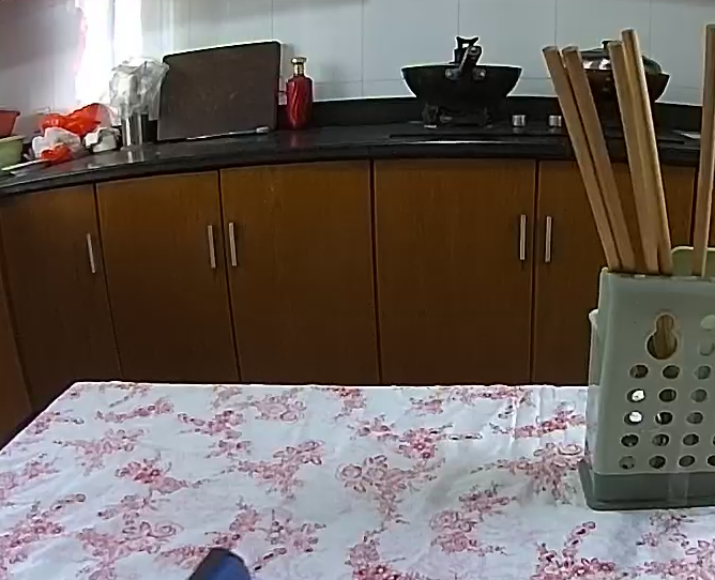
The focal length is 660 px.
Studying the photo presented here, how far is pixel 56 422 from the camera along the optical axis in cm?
51.2

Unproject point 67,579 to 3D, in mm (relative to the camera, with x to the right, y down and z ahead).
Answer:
(-173, 151, 321)

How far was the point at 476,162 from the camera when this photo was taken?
1484 millimetres

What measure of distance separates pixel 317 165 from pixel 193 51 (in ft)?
2.822

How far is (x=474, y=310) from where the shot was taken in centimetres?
157.7

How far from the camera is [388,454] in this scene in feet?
1.417

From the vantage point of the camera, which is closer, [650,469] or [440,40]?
[650,469]

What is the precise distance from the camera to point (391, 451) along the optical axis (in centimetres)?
43.8

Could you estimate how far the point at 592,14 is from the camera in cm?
184.6

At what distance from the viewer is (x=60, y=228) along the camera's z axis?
5.679 feet

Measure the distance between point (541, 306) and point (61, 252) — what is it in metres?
1.321

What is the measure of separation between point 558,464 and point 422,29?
182.5 cm

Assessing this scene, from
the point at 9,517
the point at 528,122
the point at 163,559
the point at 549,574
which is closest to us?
the point at 549,574

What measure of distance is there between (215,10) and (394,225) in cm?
112.7

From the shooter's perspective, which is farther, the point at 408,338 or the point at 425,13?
the point at 425,13

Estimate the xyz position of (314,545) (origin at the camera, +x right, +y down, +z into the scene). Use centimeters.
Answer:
(-2.8, 13.8, 34.5)

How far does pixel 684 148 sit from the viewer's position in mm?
1374

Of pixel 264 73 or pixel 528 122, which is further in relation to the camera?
pixel 264 73

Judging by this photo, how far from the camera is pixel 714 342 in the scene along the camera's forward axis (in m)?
0.308

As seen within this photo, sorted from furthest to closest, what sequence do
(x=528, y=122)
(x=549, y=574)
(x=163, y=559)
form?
(x=528, y=122)
(x=163, y=559)
(x=549, y=574)

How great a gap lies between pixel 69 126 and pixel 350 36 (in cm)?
102.8

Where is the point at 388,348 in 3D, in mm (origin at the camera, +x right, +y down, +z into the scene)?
(76, 145, 1645)

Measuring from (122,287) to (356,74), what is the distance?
0.963 metres
